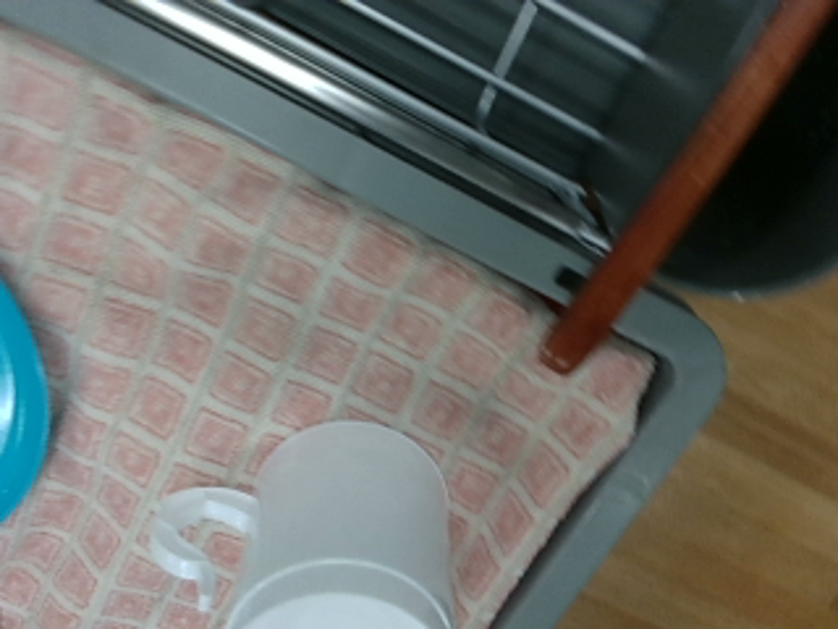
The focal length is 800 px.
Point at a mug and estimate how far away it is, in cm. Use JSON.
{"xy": [341, 525], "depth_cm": 23.3}
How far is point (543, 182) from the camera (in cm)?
26.3
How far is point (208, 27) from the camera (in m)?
0.209
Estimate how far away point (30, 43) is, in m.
0.224
